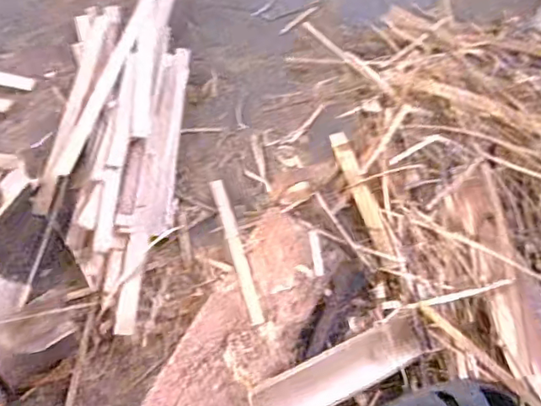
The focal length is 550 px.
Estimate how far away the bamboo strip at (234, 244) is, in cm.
74.4
